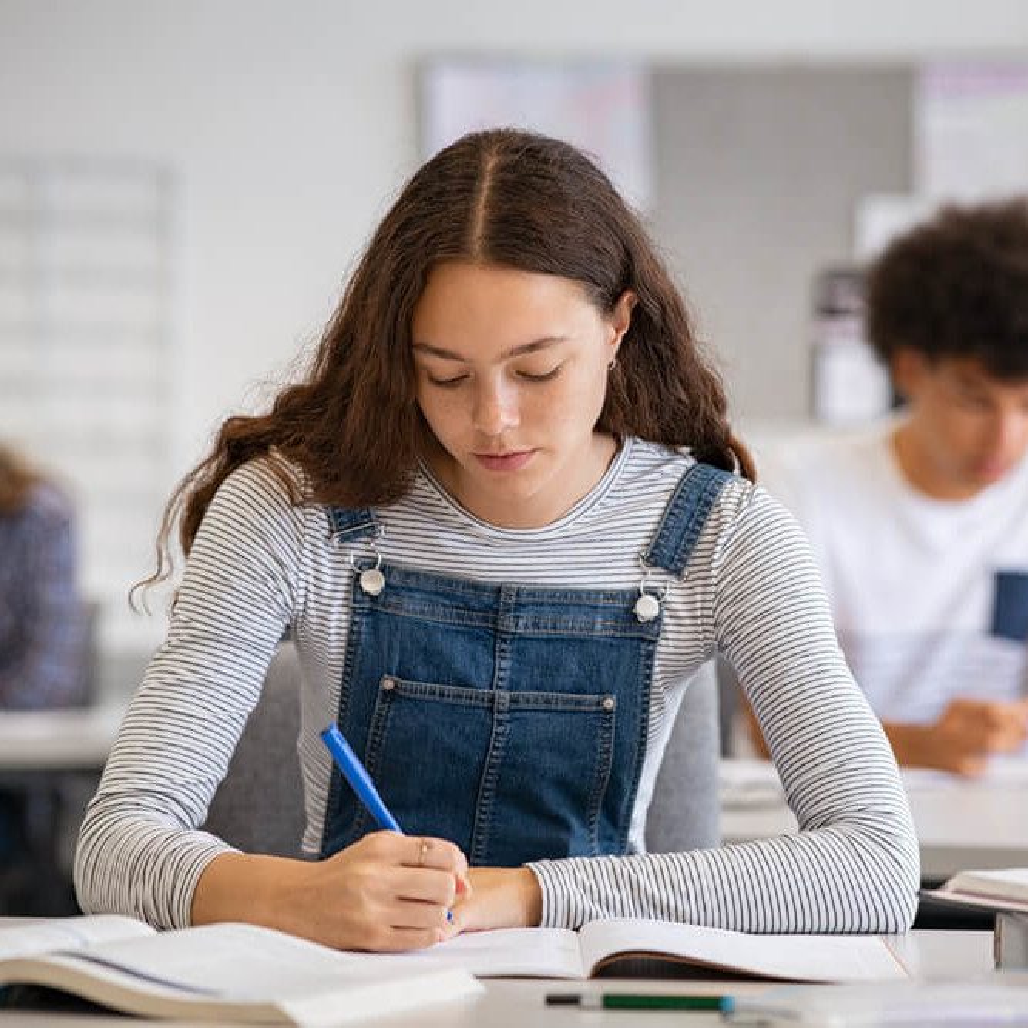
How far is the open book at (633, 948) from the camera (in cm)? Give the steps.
Opposite edges: (417, 954), (898, 961)
Actual span: about 31.9 cm
Span in pixels = sqrt((898 - 417)^2 + (961 - 954)^2) = 481 px
Focal length: about 2790 px
Depth = focal length * actual span / span in pixels = 2790 * 31.9 / 481 = 185.0 cm
